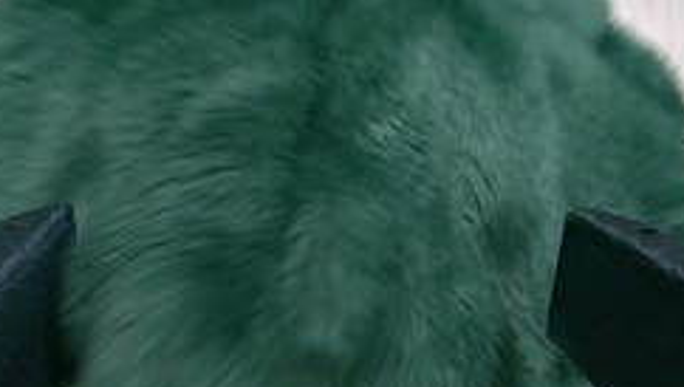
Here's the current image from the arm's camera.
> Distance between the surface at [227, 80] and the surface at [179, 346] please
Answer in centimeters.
I get 4.0 centimeters.
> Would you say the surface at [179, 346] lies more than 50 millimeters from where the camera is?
yes
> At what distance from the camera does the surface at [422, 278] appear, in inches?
Close to 3.9 inches.
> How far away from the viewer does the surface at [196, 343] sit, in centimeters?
It's roughly 7.5 centimeters from the lens.
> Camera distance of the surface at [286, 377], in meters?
Somewhere near 0.074 meters.
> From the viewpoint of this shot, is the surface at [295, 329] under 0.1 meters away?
yes
